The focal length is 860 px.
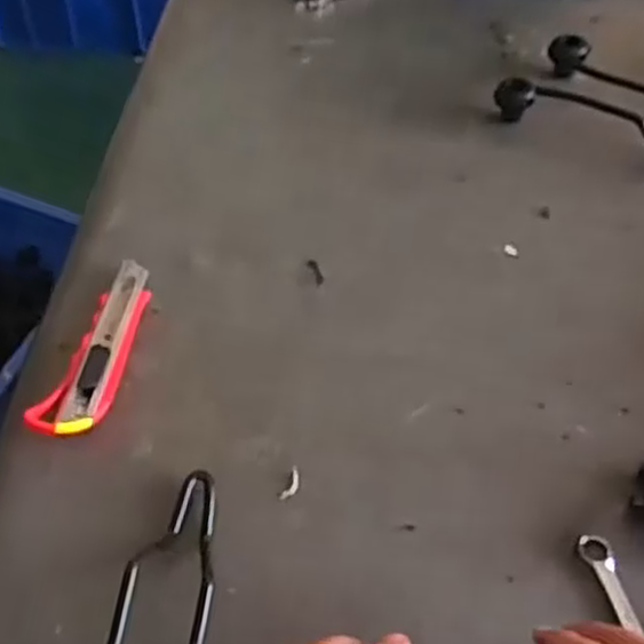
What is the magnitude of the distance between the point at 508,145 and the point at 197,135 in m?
0.262

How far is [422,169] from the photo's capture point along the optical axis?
2.353 ft

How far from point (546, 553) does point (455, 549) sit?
2.14 inches

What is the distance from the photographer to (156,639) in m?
0.465

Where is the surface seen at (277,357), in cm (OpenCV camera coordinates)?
(-3.1, 2.5, 60.1)

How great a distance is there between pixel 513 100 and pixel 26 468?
501 millimetres

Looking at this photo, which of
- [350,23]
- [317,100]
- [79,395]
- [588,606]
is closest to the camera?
[588,606]

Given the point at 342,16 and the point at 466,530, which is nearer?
the point at 466,530

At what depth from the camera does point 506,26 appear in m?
0.856

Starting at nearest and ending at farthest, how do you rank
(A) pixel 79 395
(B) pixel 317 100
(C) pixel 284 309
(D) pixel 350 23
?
(A) pixel 79 395 < (C) pixel 284 309 < (B) pixel 317 100 < (D) pixel 350 23

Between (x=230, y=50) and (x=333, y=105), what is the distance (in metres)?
0.116

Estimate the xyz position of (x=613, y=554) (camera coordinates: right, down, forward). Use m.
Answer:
(0.174, 0.139, 0.519)

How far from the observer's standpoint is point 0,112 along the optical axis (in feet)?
6.325

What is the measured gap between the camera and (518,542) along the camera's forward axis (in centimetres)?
52.2

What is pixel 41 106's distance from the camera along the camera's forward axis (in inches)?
76.27

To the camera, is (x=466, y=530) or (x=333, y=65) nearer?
(x=466, y=530)

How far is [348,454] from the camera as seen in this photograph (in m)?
0.554

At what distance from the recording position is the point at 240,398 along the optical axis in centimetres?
57.9

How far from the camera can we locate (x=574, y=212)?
0.703 metres

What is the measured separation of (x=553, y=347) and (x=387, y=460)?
6.15 inches

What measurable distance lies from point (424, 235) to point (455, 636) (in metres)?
0.311

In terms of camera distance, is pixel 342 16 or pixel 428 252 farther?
pixel 342 16

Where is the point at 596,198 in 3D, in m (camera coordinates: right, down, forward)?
(0.220, -0.098, 0.712)
